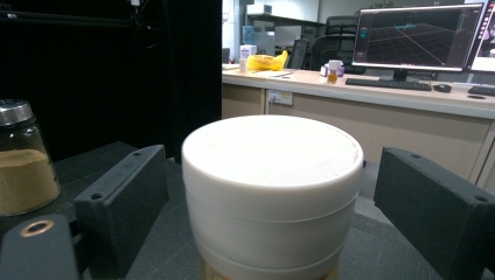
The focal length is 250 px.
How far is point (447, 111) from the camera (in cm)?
114.7
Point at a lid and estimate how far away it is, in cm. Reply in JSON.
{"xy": [15, 112], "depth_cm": 22.6}
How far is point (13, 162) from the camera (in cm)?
23.0
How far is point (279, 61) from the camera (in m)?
2.067
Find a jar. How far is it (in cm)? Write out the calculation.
Pixel: (29, 188)
Opposite edges: (29, 105), (29, 210)
Span in pixels = 210 - 105 = 105 px
True span ≈ 10.3 cm
Depth = focal length · true span / span in pixels = 250 · 10.3 / 105 = 24.5 cm
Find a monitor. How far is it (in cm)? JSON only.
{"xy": [417, 37], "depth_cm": 146.8}
